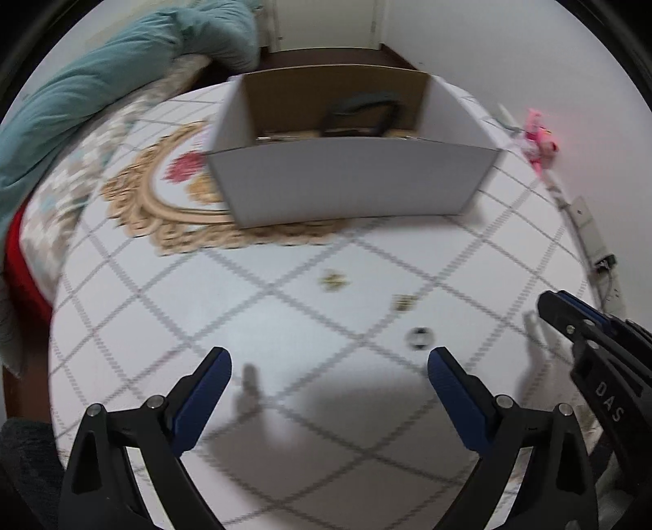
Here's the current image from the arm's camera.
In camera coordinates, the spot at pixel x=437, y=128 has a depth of 0.18 m.
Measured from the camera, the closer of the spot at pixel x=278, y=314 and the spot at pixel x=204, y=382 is the spot at pixel x=204, y=382.
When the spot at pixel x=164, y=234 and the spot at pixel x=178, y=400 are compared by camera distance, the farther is the spot at pixel x=164, y=234.
